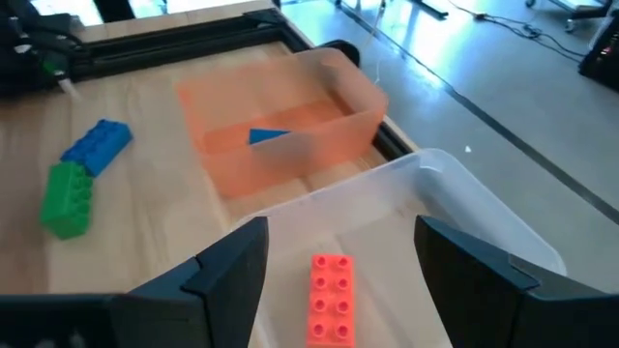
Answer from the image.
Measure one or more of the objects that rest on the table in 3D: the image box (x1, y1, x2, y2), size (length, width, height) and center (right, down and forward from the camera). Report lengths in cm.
- green toy brick: [40, 161, 93, 240]; [6.4, 2.6, 3.1]; [-21.0, 2.4, 28.0] cm

